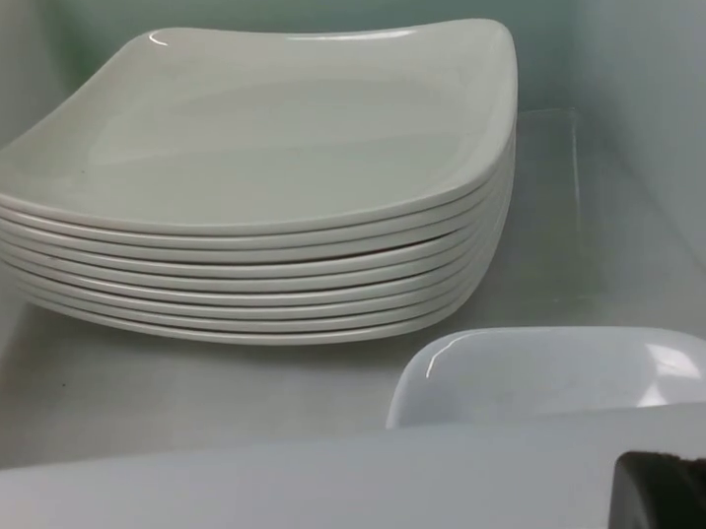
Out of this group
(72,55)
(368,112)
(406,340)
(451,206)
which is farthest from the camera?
(72,55)

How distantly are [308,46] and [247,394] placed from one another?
0.247 metres

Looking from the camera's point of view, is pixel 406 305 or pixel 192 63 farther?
pixel 192 63

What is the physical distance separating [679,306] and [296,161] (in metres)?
0.191

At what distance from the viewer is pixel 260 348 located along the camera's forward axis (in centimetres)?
40.3

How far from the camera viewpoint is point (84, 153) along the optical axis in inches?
17.87

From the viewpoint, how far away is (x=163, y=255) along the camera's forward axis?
0.358 meters

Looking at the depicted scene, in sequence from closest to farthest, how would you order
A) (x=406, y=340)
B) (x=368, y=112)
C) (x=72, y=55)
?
(x=406, y=340)
(x=368, y=112)
(x=72, y=55)

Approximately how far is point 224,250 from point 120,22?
0.285 m

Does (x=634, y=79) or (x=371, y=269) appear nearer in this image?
(x=371, y=269)

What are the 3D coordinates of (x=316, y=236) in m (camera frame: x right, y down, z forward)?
(-0.014, -0.011, 0.339)

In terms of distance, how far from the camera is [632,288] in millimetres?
418

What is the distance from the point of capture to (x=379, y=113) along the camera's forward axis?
0.472 meters

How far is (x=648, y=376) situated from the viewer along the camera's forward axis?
32.8 cm

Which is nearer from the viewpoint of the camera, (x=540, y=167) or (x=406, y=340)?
(x=406, y=340)

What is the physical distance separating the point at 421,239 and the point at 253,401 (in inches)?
3.92

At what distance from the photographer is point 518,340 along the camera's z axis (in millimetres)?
334

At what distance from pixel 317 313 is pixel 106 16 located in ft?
1.018

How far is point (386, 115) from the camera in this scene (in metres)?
0.469

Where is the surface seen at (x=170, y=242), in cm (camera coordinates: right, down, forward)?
(-7.3, -0.9, 35.3)

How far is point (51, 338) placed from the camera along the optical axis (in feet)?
1.404

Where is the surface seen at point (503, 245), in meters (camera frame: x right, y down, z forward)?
(0.078, -0.010, 0.462)
